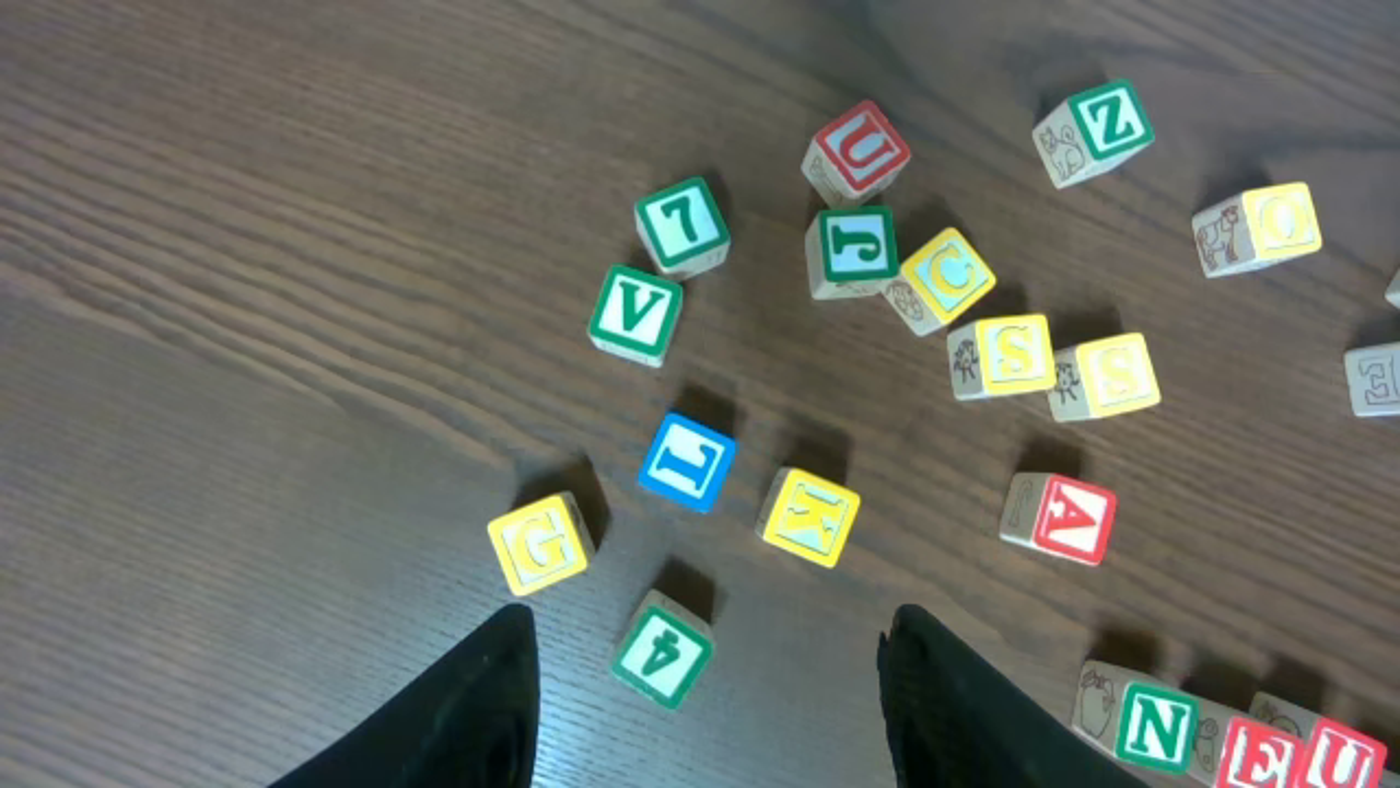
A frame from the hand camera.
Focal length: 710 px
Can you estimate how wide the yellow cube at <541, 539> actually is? 3.3 cm
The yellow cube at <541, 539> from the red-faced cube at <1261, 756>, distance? 28.9 cm
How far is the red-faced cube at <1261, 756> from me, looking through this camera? 27.2 cm
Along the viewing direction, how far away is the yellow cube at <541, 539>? 26.6 cm
